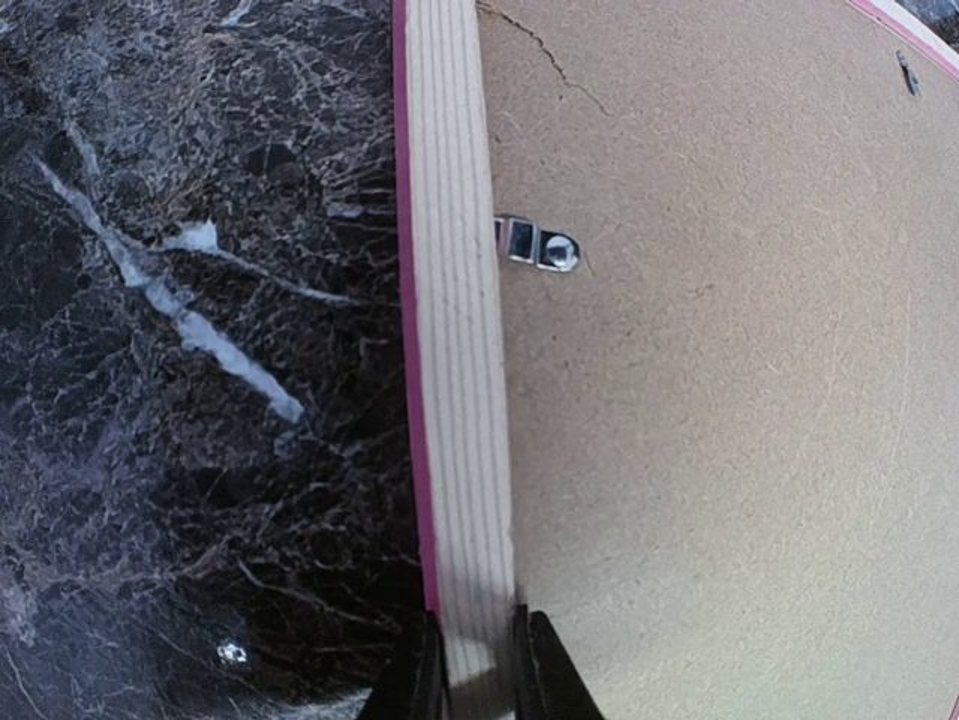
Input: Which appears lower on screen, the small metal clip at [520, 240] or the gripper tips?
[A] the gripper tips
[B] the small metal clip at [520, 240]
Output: [A] the gripper tips
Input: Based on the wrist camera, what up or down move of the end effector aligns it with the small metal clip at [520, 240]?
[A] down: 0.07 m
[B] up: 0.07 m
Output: [B] up: 0.07 m
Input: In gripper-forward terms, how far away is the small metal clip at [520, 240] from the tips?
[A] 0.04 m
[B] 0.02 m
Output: [A] 0.04 m
